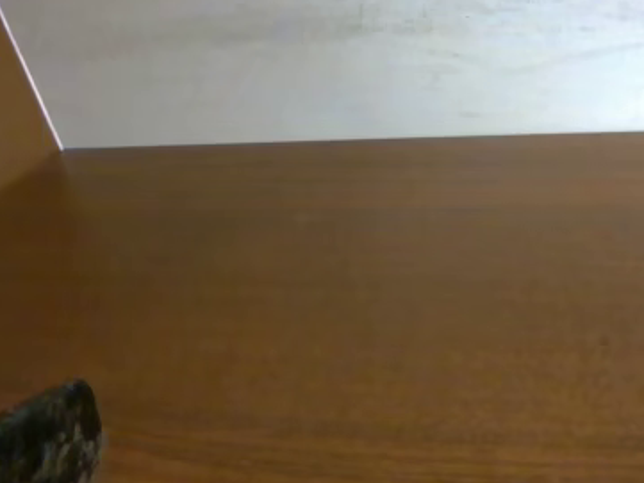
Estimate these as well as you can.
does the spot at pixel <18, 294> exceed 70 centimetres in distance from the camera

no

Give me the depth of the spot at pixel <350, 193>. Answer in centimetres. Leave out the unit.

53.0

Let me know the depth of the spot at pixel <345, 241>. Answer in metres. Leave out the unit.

0.463

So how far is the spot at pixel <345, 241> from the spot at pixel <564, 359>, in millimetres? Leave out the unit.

198

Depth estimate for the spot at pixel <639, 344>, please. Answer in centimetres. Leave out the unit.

31.7

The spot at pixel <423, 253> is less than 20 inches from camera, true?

yes

